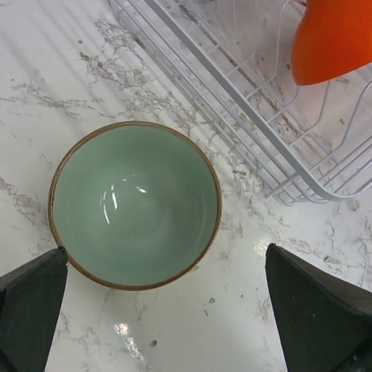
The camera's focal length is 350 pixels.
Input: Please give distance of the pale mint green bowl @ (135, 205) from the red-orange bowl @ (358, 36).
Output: 20.2cm.
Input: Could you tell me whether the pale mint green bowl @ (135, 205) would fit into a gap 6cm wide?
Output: No.
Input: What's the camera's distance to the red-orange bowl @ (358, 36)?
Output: 23.5cm.
